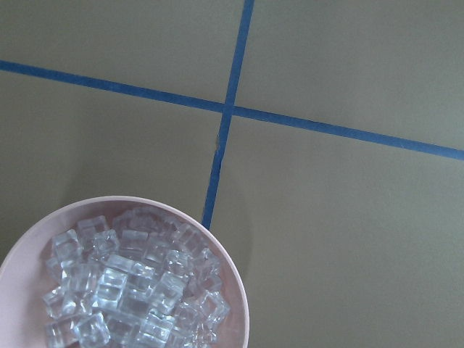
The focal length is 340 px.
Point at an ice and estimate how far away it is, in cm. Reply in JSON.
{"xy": [67, 248], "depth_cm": 29.5}
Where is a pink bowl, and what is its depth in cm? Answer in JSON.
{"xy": [25, 279], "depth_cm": 28.4}
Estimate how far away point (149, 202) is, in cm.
25.9
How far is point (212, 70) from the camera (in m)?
0.355
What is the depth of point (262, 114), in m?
0.357
